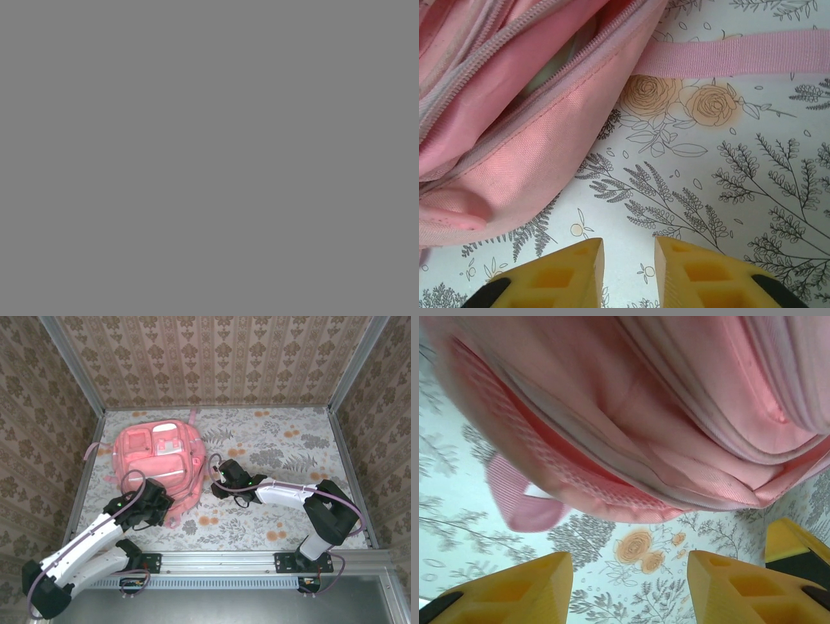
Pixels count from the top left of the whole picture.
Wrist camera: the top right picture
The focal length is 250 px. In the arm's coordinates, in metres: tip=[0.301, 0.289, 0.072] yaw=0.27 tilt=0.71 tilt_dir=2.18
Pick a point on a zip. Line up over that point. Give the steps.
Zip: at (589, 47)
Going straight down, the gripper lands at: (655, 235)
Error right in the image ≈ -0.017 m
Error up in the image ≈ 0.091 m
Image right, in the arm's axes = (cos(yaw), sin(yaw)) = (cos(0.27), sin(0.27)) = (0.964, 0.267)
Image up, in the arm's axes = (-sin(yaw), cos(yaw)) = (-0.267, 0.964)
Move = error right * image right + error up * image up = -0.017 * (0.964, 0.267) + 0.091 * (-0.267, 0.964) = (-0.041, 0.083) m
Target = tip + move = (0.301, 0.289) + (-0.041, 0.083) = (0.260, 0.372) m
Length of the move = sqrt((-0.041)^2 + 0.083^2) = 0.093 m
Lined up before the move (within 0.02 m)? 0.093 >= 0.02, so no
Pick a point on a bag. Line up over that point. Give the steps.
Bag: at (515, 115)
Going straight down, the gripper lands at: (655, 235)
Error right in the image ≈ -0.055 m
Error up in the image ≈ 0.060 m
Image right, in the arm's axes = (cos(yaw), sin(yaw)) = (cos(0.27), sin(0.27)) = (0.964, 0.267)
Image up, in the arm's axes = (-sin(yaw), cos(yaw)) = (-0.267, 0.964)
Move = error right * image right + error up * image up = -0.055 * (0.964, 0.267) + 0.060 * (-0.267, 0.964) = (-0.069, 0.043) m
Target = tip + move = (0.301, 0.289) + (-0.069, 0.043) = (0.232, 0.332) m
Length of the move = sqrt((-0.069)^2 + 0.043^2) = 0.081 m
Lined up before the move (within 0.02 m)? 0.081 >= 0.02, so no
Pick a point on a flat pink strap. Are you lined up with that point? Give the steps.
Flat pink strap: at (740, 55)
Going straight down, the gripper lands at: (655, 235)
Error right in the image ≈ 0.058 m
Error up in the image ≈ 0.105 m
Image right, in the arm's axes = (cos(yaw), sin(yaw)) = (cos(0.27), sin(0.27)) = (0.964, 0.267)
Image up, in the arm's axes = (-sin(yaw), cos(yaw)) = (-0.267, 0.964)
Move = error right * image right + error up * image up = 0.058 * (0.964, 0.267) + 0.105 * (-0.267, 0.964) = (0.028, 0.117) m
Target = tip + move = (0.301, 0.289) + (0.028, 0.117) = (0.329, 0.406) m
Length of the move = sqrt(0.028^2 + 0.117^2) = 0.120 m
Lined up (within 0.02 m)? 0.120 >= 0.02, so no
